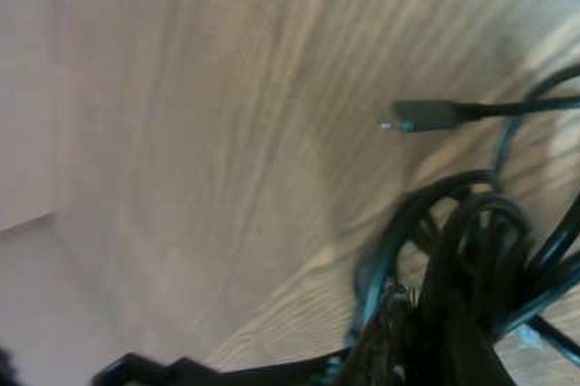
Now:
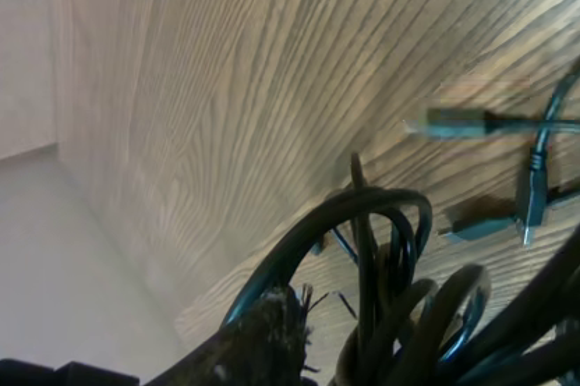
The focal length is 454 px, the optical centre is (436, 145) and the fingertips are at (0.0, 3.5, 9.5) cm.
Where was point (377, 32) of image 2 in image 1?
[366, 100]
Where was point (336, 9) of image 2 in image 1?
[328, 79]
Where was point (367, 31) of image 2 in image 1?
[357, 99]
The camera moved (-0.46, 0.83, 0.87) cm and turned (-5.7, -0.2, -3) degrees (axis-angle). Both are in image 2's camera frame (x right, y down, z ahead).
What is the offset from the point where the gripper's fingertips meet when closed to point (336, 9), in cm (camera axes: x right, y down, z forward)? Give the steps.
In image 1: (328, 79)
Lens distortion: small, but the parallax is too slight for a reliable depth
Estimated depth ≈ 24.5 cm
Right of the camera = (x − centre x) × depth ÷ focal length = (336 − 436) × 24.5 ÷ 454 = -5.4 cm
Down from the camera = (y − centre y) × depth ÷ focal length = (9 − 145) × 24.5 ÷ 454 = -7.3 cm
From the fingertips = (right, down, depth) − fingertips = (-5.4, -7.3, 24.5) − (0.0, 3.5, 9.5) = (-5.4, -10.8, 15.0) cm
Would the fingertips close on that exact spot? no
